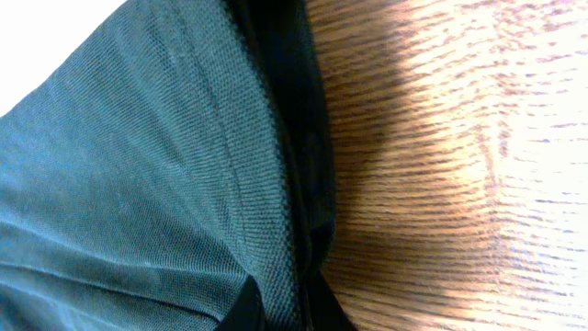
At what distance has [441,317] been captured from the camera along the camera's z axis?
79 mm

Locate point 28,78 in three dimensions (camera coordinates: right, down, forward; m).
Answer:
(-0.128, -0.042, 0.143)

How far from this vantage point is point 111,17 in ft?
0.328

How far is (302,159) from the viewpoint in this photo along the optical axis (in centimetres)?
8.2

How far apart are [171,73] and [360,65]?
0.195 feet

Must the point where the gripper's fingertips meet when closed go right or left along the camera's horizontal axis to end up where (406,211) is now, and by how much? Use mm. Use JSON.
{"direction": "right", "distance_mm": 29}

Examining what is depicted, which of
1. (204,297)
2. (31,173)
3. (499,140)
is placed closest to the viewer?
(499,140)

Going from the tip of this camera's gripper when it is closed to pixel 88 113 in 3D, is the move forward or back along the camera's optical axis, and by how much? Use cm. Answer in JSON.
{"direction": "forward", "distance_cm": 2.6}

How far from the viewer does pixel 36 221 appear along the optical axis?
0.177m

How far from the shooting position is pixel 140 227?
0.131 metres

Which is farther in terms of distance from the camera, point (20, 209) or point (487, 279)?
point (20, 209)

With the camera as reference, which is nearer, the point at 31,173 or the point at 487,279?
the point at 487,279

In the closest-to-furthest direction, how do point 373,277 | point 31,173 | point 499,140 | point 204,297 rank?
point 499,140 → point 373,277 → point 204,297 → point 31,173

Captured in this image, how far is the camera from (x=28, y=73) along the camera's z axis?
0.465 feet

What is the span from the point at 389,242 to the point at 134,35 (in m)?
0.102

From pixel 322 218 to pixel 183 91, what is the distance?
58 mm

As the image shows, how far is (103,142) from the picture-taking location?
124 mm

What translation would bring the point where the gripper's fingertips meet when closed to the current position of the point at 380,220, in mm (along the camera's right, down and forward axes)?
(24, -20, -17)

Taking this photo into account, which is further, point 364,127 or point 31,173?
point 31,173

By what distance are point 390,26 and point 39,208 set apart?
20.9 cm

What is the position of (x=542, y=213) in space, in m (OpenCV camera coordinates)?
(0.051, 0.010, 0.060)

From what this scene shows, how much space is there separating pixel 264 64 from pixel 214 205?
49 millimetres

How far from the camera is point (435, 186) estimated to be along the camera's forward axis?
6.9 cm

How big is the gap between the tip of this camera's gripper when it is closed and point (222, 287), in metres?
0.032

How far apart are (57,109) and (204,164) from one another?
0.290ft

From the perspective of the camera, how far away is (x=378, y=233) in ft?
0.261

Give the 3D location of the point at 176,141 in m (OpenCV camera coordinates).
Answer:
(-0.039, -0.008, 0.102)
